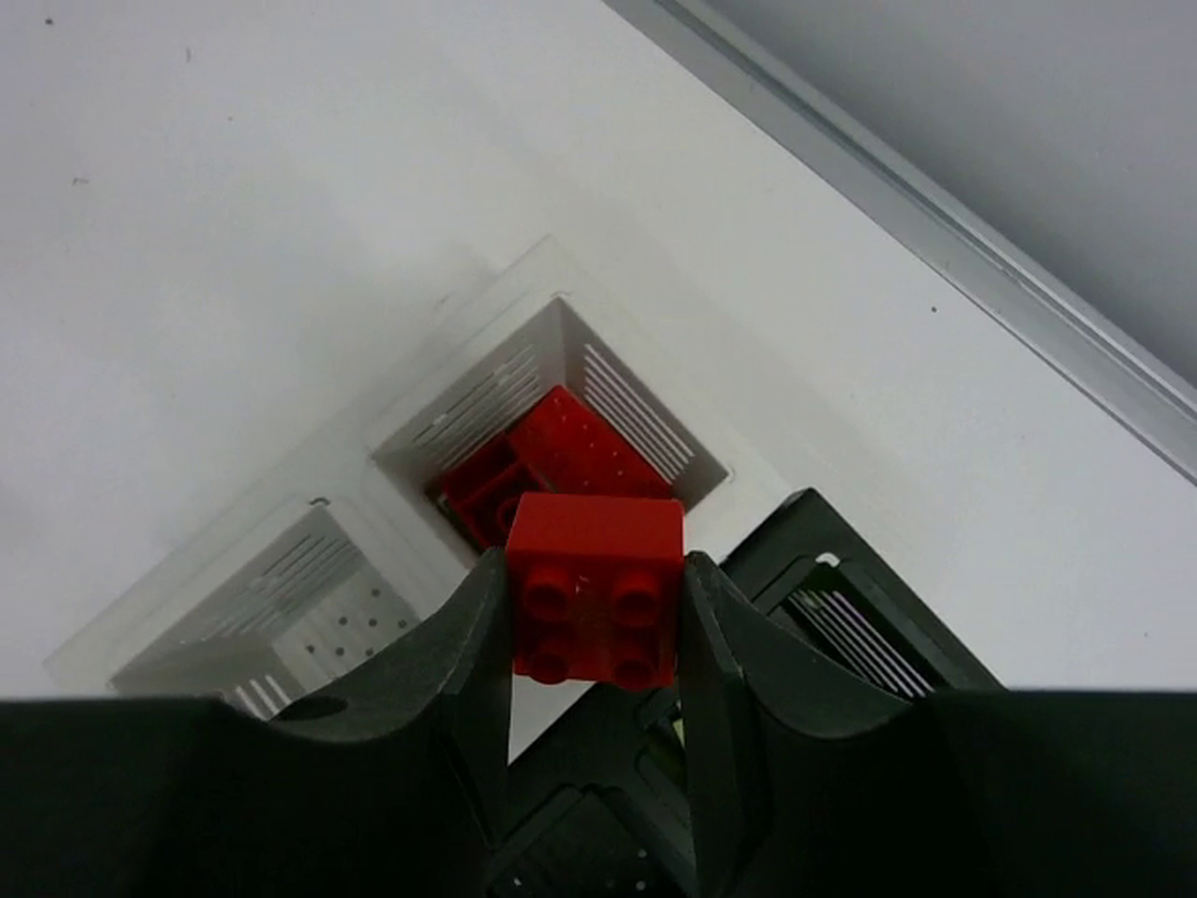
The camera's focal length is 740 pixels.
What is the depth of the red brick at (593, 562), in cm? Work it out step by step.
Physical size ≈ 3.5 cm
Edges: (588, 680), (597, 495)
Size in the image = √((597 - 588)² + (680 - 495)²) = 185 px
Distance = focal length × physical size / size in the image = 740 × 3.5 / 185 = 14.0 cm
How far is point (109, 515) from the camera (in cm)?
33.0
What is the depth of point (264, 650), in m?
0.291
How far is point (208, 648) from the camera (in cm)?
23.6
